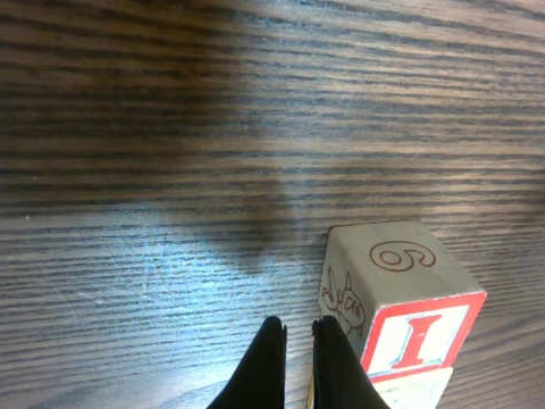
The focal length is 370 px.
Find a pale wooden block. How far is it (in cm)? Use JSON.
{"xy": [403, 297], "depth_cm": 8.2}
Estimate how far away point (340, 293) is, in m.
0.10
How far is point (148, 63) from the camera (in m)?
0.07
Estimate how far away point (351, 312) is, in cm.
9.3
